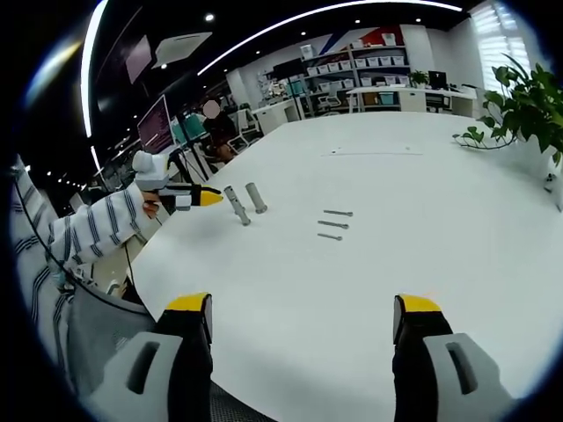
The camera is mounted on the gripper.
Q: How far does pixel [339, 108] lie from the point of view of this shot?
A. 4195mm
B. 2405mm
C. 790mm
D. 1379mm
A: A
Q: Please tell me the depth of pixel [244, 181] as seen from the camera.
A. 544mm
B. 304mm
A: A
Q: How far does the camera sit from pixel [387, 103]?
A. 3637mm
B. 1776mm
A: A
